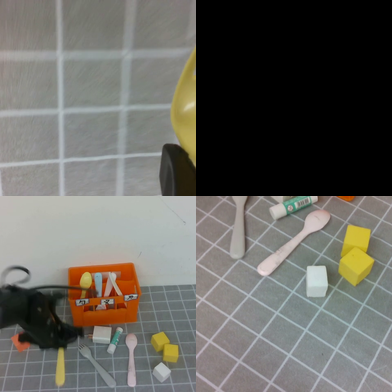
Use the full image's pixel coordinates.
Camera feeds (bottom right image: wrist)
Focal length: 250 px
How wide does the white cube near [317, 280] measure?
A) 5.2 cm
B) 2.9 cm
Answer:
B
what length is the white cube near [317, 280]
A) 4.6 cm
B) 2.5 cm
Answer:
A
